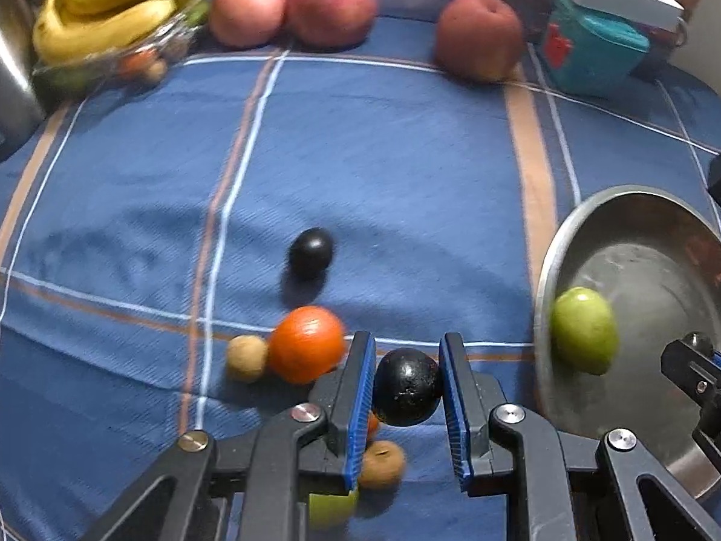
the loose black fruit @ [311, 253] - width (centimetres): 2.5
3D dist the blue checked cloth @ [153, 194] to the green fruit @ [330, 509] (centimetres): 21.5
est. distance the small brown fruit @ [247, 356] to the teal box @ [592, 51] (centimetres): 33.5
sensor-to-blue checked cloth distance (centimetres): 20.7
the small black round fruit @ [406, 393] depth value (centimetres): 10.0
